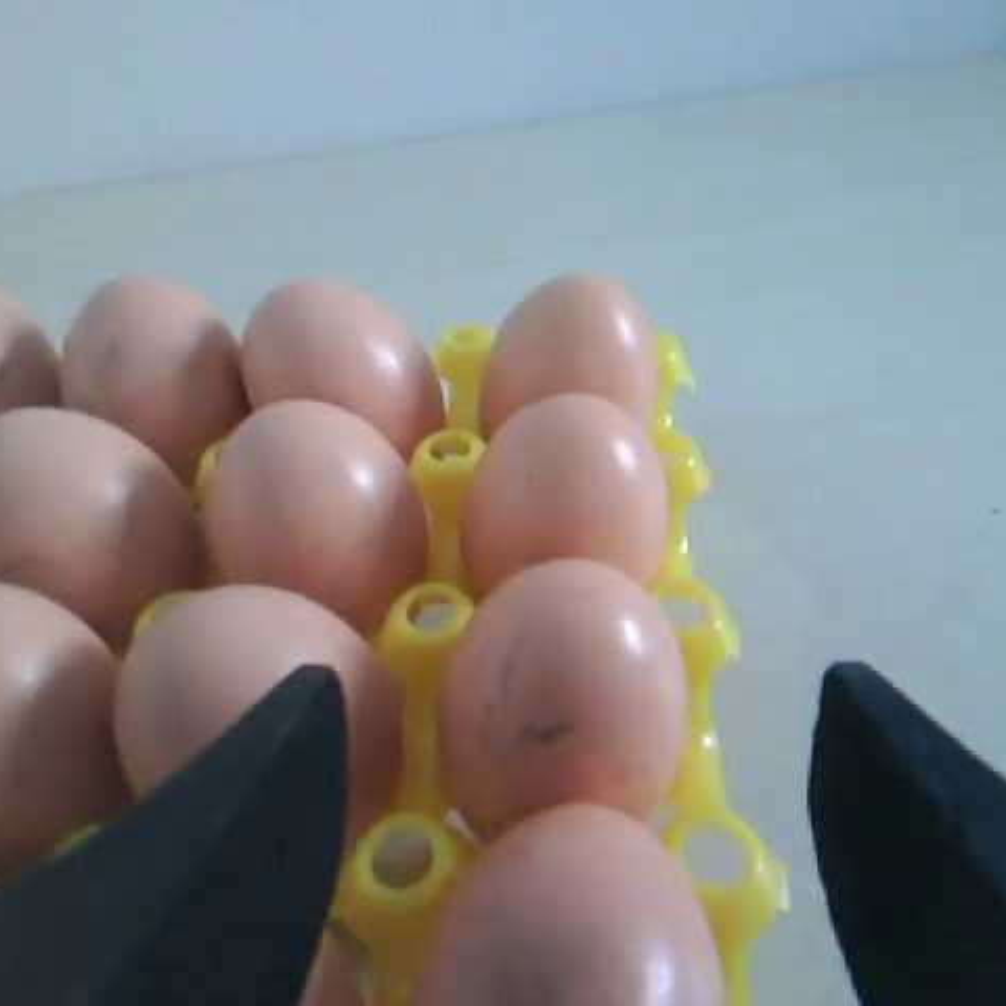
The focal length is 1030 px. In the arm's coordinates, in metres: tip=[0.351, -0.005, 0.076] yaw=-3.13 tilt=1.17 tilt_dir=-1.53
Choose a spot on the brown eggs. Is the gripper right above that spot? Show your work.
Brown eggs: at (560, 694)
Spot straight below the gripper: (591, 838)
Gap right in the image ≈ -0.005 m
Gap up in the image ≈ 0.027 m
Image right, in the arm's axes = (cos(yaw), sin(yaw)) = (cos(-3.13), sin(-3.13)) = (-1.000, -0.012)
Image up, in the arm's axes = (-sin(yaw), cos(yaw)) = (0.012, -1.000)
Move = gap right × image right + gap up × image up = -0.005 × (-1.000, -0.012) + 0.027 × (0.012, -1.000) = (0.005, -0.027) m
Goal = tip + move = (0.351, -0.005) + (0.005, -0.027) = (0.356, -0.032) m
Distance to move = √(0.005² + (-0.027)²) = 0.027 m
Lined up (within 0.02 m)? 0.027 ≥ 0.02, so no
